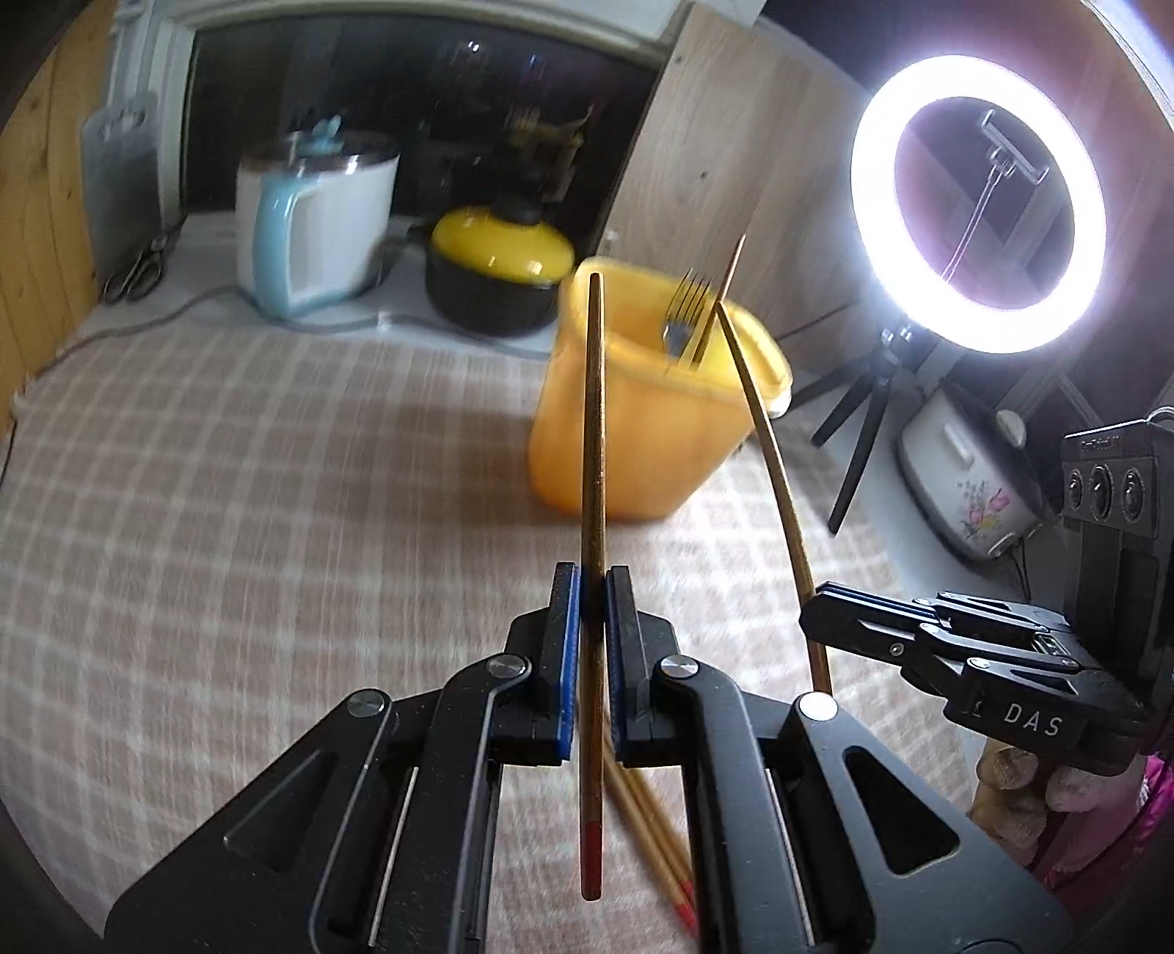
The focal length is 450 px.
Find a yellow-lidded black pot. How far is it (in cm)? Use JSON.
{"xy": [499, 263], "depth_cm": 35.7}
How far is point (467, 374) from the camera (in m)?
0.37
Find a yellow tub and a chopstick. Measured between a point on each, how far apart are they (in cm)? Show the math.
Yellow tub: pixel (679, 419), depth ≈ 24.1 cm
Chopstick: pixel (593, 558), depth ≈ 12.4 cm
Difference across the image ≈ 6.9 cm
Depth difference = 24.1 - 12.4 = 11.7 cm
Straight-line distance = sqrt(difference across the image^2 + depth difference^2) = sqrt(6.9^2 + 11.7^2) = 13.6 cm
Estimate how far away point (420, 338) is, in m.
0.38
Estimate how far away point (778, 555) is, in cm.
35.5
